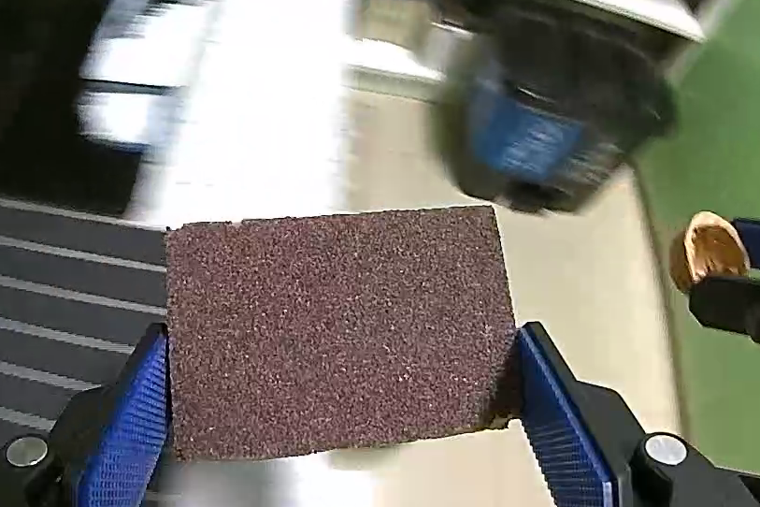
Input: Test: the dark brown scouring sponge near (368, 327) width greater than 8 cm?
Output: No.
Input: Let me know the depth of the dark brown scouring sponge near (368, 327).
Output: Approx. 10.9 cm.
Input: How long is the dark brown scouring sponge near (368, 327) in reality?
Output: Approx. 6.8 cm.
